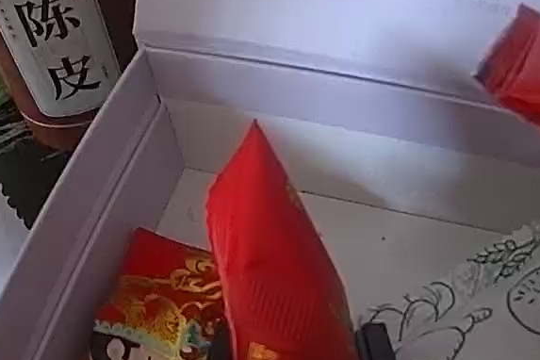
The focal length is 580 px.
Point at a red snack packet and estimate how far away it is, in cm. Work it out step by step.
Position in the image: (285, 301)
Edges: (232, 345), (351, 324)
Apparent size = √((351 - 232)² + (345 - 324)²) = 121 px
Physical size ≈ 2.1 cm
Distance from the camera = focal length × physical size / apparent size = 580 × 2.1 / 121 = 10.1 cm
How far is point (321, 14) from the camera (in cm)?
14.3
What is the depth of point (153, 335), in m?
0.139
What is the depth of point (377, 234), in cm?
18.1
